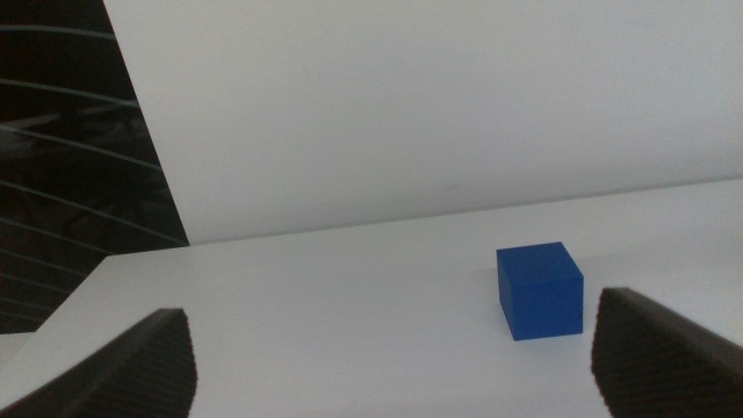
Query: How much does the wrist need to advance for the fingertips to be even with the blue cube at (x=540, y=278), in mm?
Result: roughly 229 mm
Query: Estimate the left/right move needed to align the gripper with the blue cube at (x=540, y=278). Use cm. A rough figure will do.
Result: right: 12 cm
